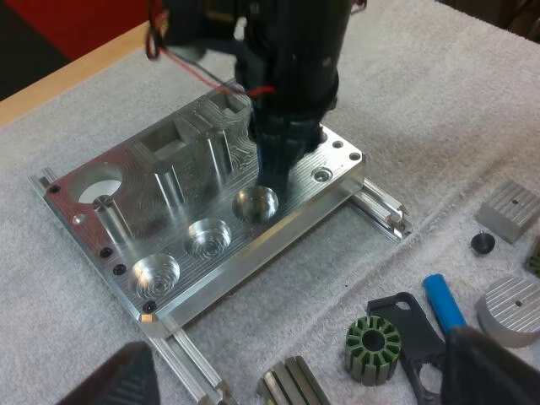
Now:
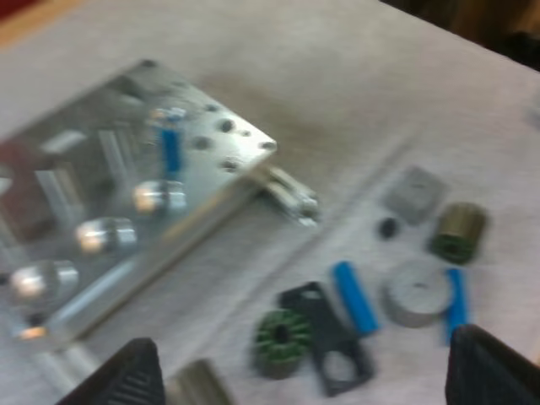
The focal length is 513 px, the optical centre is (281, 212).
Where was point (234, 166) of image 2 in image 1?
[325, 176]
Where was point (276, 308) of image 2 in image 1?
[366, 315]
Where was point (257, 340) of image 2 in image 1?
[348, 344]
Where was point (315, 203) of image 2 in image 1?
[403, 215]
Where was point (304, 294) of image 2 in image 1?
[394, 304]
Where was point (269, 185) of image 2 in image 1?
[358, 195]
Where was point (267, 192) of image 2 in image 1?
[355, 202]
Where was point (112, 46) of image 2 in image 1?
[210, 63]
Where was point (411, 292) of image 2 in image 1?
[508, 307]
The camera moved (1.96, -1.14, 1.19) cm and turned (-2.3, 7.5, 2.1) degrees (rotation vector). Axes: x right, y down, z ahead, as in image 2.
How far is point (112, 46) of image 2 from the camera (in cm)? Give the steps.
In image 1: (210, 63)
Lens distortion: small
Without the rotation = (210, 63) rotated by (2.3, -7.5, -2.1) degrees = (132, 40)
Parallax in x = 132 - 112 = 20 px
Pixels from centre = 132 - 281 = -149 px
Depth = (focal length * move right - pixels from centre * move ahead) / parallax = (513 * 1.96 - (-149) * 1.19) / 20 = (1005.48 - (-177.31)) / 20 = 1182.79 / 20 = 59.1 cm
